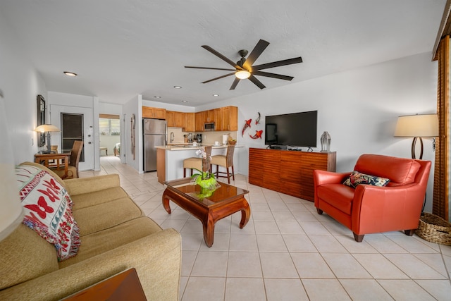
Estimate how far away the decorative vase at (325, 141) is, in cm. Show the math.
Opposite edges: (325, 131), (325, 152)
Actual size ≈ 39.2 cm
Size in the image = 152 − 131 = 21 px
Focal length ≈ 180 px
Depth = focal length × actual size / size in the image = 180 × 39.2 / 21 = 336.0 cm
